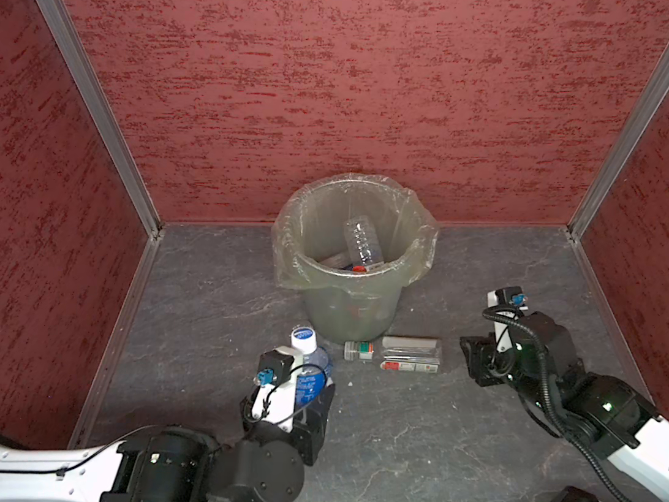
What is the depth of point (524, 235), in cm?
122.7
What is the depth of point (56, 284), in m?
0.867
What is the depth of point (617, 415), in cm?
49.2
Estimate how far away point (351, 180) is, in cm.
93.0
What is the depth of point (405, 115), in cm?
99.6
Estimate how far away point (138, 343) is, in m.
1.014
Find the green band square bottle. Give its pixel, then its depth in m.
(397, 353), 0.990 m
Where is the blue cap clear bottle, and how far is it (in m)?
(362, 246), 0.950 m
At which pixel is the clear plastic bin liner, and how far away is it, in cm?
(379, 239), 98.2 cm
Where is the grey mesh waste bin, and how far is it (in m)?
(380, 239), 0.982 m
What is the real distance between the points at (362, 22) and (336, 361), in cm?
68.7
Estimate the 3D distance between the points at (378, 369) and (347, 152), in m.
0.518
